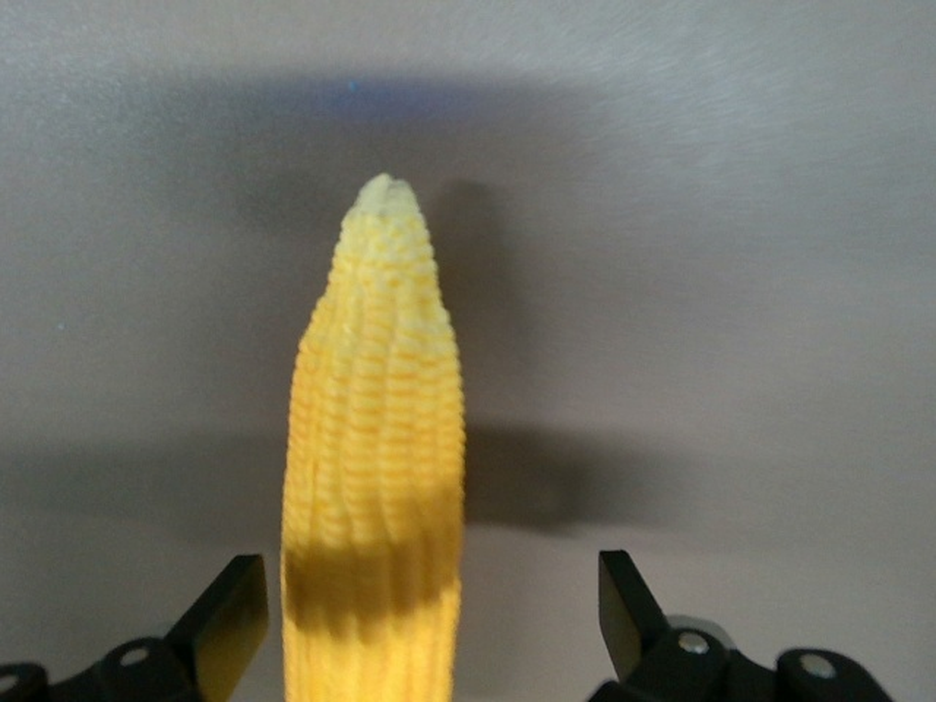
With the gripper as reference, the corn sits to the left.
